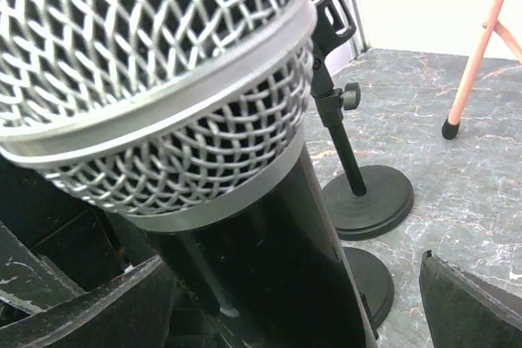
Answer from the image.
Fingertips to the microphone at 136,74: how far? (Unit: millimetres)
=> 99
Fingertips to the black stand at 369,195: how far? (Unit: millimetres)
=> 344
